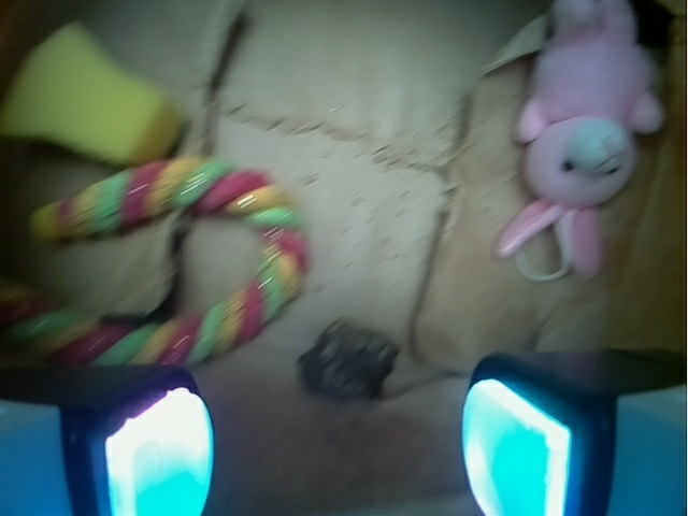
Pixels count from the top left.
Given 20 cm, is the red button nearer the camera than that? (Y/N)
This photo doesn't show any red button.

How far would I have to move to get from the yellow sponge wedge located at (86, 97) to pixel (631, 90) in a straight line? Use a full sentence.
Pixel (631, 90) lies at a distance from the yellow sponge wedge located at (86, 97) of about 19.8 cm.

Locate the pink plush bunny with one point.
(586, 140)

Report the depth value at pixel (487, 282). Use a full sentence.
The depth of pixel (487, 282) is 15.9 cm.

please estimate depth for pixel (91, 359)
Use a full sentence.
Pixel (91, 359) sits 13.4 cm from the camera.

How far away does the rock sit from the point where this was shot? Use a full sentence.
Seen from the camera, the rock lies at a depth of 14.8 cm.

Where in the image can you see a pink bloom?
There isn't a pink bloom in this view.

